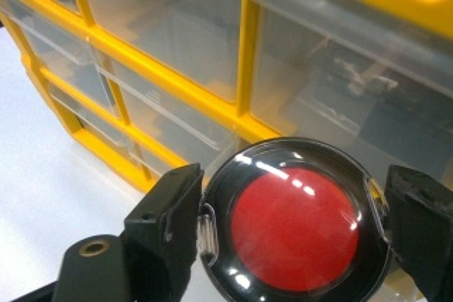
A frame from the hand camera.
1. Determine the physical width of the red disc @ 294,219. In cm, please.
Close to 3.2cm.
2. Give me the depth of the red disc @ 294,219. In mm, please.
About 79mm from the camera.
